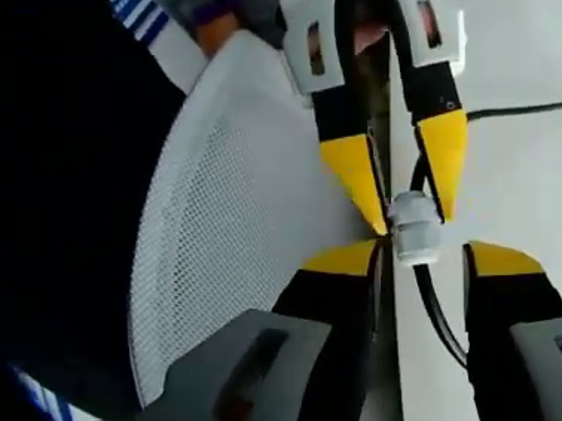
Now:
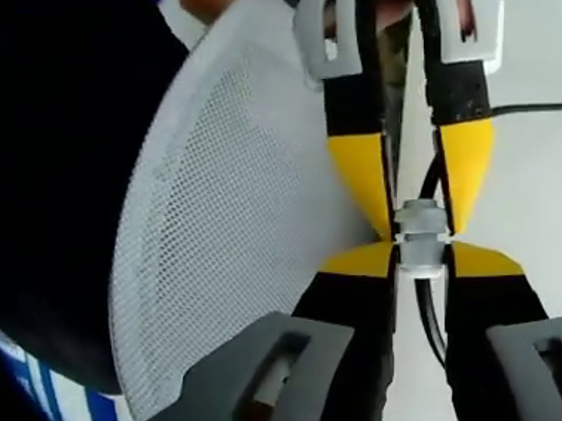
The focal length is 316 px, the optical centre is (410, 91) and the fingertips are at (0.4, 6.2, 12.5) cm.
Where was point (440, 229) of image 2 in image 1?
[430, 217]
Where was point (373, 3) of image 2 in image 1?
[351, 27]
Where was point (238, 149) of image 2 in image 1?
[240, 179]
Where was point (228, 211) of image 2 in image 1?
[239, 234]
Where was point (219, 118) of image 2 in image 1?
[221, 152]
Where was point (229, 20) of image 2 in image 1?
[222, 60]
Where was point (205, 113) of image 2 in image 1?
[208, 148]
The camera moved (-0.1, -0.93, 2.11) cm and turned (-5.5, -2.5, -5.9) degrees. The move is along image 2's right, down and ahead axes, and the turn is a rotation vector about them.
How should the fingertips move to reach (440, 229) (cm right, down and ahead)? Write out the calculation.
Same point in image 1: (430, 217)
Lens distortion: small
Without the rotation = (430, 217) rotated by (5.5, 2.5, 5.9) degrees = (432, 185)
Disparity in y = 185 - 229 = -44 px
Pixels from centre = 185 - 91 = 94 px
Depth = (focal length * move down - pixels from centre * move ahead) / disparity = (316 * (-0.93) - 94 * 2.11) / (-44) = (-293.88 - 198.34) / (-44) = -492.22 / (-44) = 11.2 cm
Right of the camera: about 1.1 cm
Down from the camera: about 5.2 cm
From the fingertips = (right, down, depth) - fingertips = (1.1, 5.2, 11.2) - (0.4, 6.2, 12.5) = (0.7, -1.0, -1.3) cm
Between the fingers? yes
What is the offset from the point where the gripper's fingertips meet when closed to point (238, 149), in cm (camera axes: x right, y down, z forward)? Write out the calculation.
Same point in image 1: (240, 179)
Lens distortion: too large to triangulate
Depth by eye: about 22.8 cm
Right of the camera: about -14.0 cm
Down from the camera: about 4.7 cm
From the fingertips = (right, down, depth) - fingertips = (-14.0, 4.7, 22.8) - (0.4, 6.2, 12.5) = (-14.4, -1.5, 10.3) cm
Between the fingers? no
